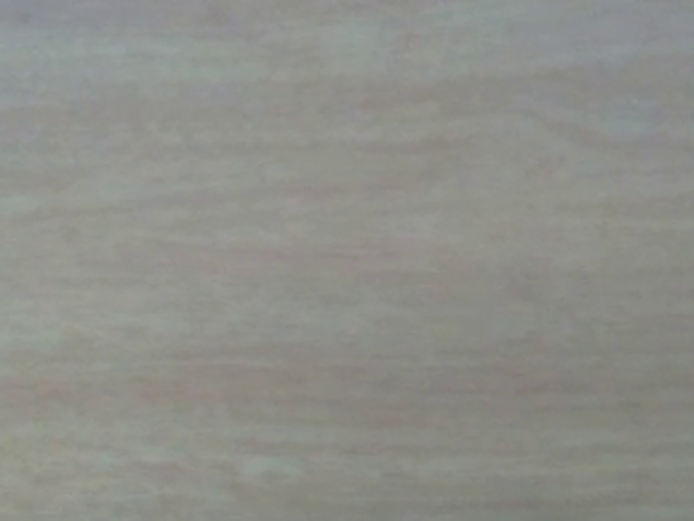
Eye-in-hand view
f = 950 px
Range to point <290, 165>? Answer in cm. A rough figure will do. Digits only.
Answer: 29
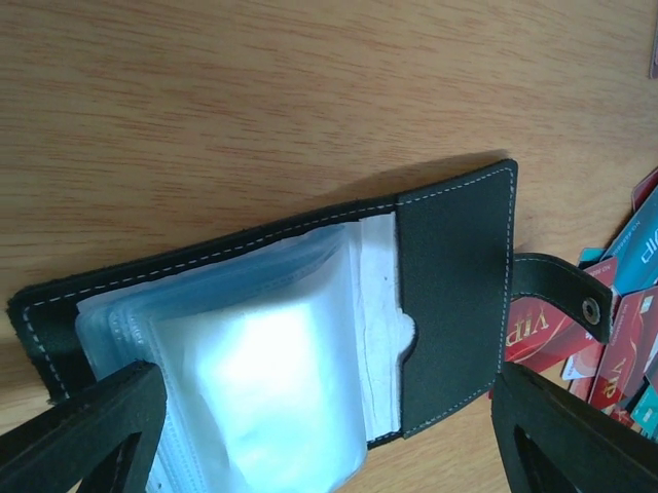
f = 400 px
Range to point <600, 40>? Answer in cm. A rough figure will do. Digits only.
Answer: 15
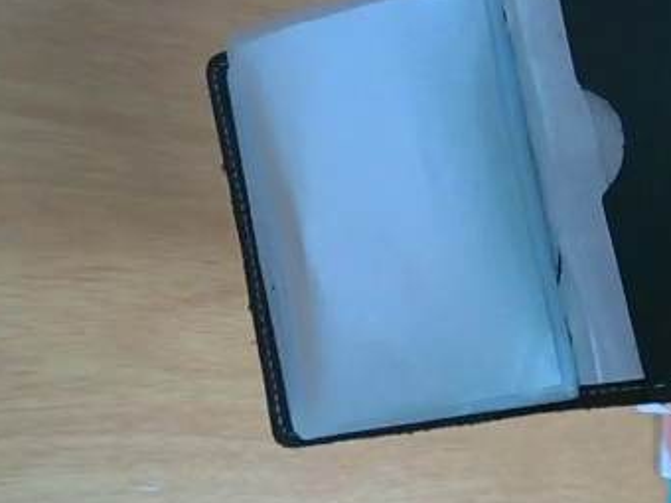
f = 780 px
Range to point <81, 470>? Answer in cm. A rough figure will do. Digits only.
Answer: 24
